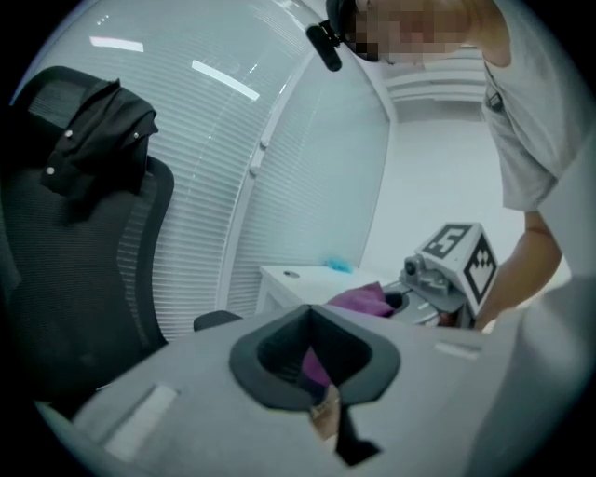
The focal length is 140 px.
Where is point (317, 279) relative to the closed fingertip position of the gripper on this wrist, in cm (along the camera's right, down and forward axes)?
(5.2, 12.4, 45.3)

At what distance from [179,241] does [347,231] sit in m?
0.945

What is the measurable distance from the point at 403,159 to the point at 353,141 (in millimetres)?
856

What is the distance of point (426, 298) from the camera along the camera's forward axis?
0.111m

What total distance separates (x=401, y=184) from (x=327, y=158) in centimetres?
97.5

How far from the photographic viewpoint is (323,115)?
611mm

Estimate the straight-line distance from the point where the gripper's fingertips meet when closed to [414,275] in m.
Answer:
0.129

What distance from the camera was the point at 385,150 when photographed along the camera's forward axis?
1173 millimetres

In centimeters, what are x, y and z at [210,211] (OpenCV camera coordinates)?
(-30.5, -8.4, 41.4)

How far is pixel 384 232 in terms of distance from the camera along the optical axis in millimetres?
1193

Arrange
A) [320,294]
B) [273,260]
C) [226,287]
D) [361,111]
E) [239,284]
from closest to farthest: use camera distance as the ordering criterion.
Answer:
1. [320,294]
2. [226,287]
3. [239,284]
4. [273,260]
5. [361,111]

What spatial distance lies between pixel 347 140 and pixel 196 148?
83.7cm

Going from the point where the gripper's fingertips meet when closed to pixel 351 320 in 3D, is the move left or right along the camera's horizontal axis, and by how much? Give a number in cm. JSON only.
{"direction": "right", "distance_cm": 2.3}

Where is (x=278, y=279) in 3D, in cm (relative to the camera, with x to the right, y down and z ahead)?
(-8.1, 14.3, 46.2)

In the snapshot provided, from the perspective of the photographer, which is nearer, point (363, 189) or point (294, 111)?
point (294, 111)

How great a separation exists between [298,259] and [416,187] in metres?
1.321

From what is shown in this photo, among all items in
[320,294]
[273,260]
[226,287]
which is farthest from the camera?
[273,260]

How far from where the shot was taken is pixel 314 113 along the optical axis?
0.573 metres

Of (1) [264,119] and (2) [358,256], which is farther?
(2) [358,256]

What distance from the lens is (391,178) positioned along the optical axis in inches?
48.73

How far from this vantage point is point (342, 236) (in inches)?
37.03

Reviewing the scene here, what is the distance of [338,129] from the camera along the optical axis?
0.704 meters

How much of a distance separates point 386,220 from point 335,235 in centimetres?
66.7

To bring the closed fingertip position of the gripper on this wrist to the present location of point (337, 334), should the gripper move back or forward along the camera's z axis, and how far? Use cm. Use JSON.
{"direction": "back", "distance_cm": 3.7}

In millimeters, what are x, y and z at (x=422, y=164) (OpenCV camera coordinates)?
(1231, -749, 1086)

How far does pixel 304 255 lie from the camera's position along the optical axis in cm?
73.8

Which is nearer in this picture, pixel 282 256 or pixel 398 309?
pixel 398 309
